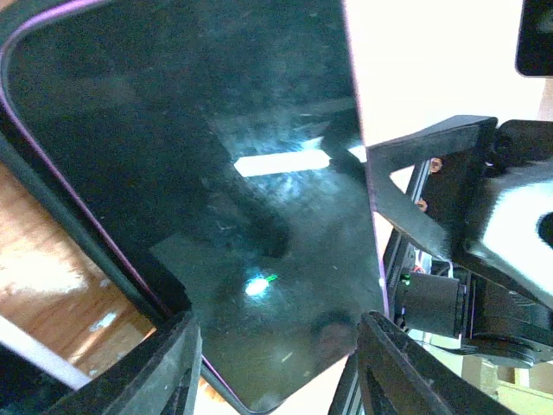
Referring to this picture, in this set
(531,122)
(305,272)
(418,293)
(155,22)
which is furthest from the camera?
(418,293)

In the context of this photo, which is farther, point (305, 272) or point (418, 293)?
point (418, 293)

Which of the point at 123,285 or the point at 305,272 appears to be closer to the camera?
the point at 123,285

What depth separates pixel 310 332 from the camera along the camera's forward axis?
0.436ft

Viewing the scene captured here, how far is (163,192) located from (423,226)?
0.108m

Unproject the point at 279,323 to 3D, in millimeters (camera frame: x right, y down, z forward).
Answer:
(2, 42, 122)

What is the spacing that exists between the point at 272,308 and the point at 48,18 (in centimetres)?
9.8

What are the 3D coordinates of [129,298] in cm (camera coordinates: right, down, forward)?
(-3.9, 2.4, 9.0)

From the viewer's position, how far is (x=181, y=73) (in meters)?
0.075

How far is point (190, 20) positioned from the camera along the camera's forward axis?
7.2cm

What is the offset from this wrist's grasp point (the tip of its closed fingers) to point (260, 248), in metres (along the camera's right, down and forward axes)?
(-0.005, -0.023, 0.008)

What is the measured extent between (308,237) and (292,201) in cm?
1.4

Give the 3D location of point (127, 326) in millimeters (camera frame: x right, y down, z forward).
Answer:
(-40, 32, 91)

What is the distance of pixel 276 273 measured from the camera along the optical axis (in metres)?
0.111

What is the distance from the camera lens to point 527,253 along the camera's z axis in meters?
0.085

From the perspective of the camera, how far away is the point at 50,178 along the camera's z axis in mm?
70

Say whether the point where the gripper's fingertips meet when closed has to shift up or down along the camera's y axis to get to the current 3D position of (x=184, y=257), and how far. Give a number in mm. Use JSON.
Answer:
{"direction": "up", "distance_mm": 22}

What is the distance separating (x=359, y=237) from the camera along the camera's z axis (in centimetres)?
11.9

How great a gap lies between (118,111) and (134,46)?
1.4 cm

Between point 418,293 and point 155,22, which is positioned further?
point 418,293

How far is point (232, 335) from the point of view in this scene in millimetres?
111

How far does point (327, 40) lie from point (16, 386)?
10.7cm

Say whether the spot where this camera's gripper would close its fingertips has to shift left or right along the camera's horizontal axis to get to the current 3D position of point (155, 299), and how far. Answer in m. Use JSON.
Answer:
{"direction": "left", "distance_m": 0.034}

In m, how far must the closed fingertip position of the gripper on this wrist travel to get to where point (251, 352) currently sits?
0.031

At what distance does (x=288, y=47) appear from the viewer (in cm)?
8.4

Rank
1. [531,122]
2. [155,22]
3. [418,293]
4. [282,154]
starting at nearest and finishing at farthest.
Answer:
[155,22] → [282,154] → [531,122] → [418,293]

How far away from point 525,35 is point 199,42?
0.138 meters
